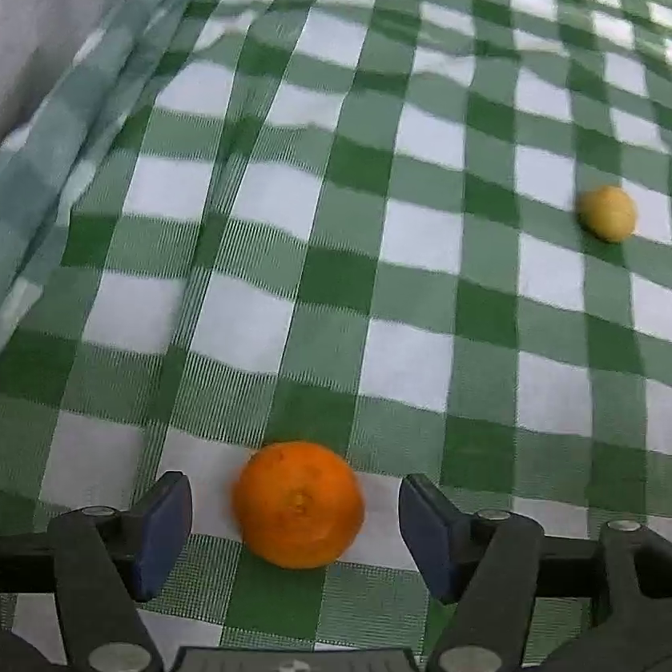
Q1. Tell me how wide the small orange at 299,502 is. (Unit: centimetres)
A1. 3.7 cm.

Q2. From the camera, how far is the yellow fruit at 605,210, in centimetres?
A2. 24.7 cm.

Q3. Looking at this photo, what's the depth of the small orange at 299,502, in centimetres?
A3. 15.5 cm.

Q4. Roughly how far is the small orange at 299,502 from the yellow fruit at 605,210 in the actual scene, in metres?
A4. 0.199 m.

